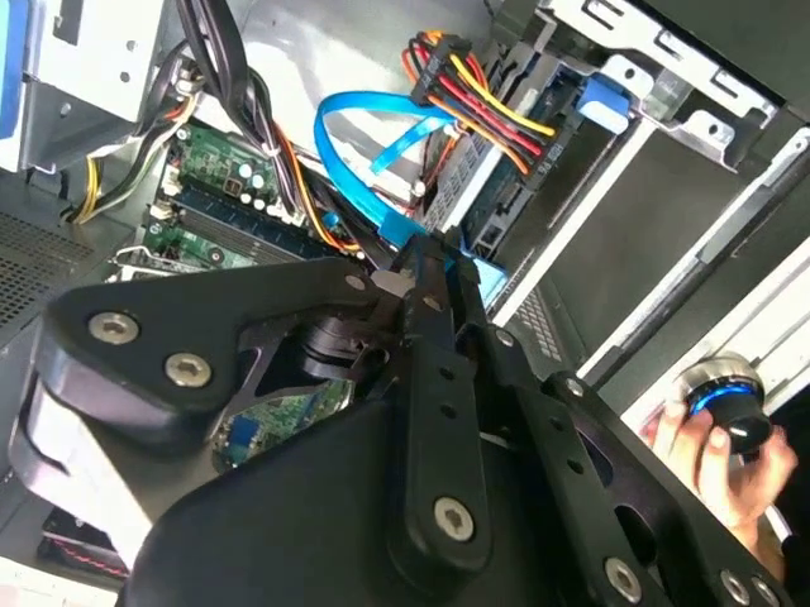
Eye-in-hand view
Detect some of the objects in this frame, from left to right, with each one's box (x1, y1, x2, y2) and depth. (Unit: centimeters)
black cable bundle: [96, 124, 172, 210]; 31.3 cm
black cable bundle: [133, 40, 187, 137]; 23.8 cm
green motherboard: [142, 221, 256, 269]; 35.1 cm
green motherboard: [177, 124, 278, 204]; 32.3 cm
black cable bundle: [177, 0, 300, 214]; 18.9 cm
green motherboard: [214, 381, 352, 470]; 44.9 cm
multicolored power cable: [401, 30, 554, 175]; 16.9 cm

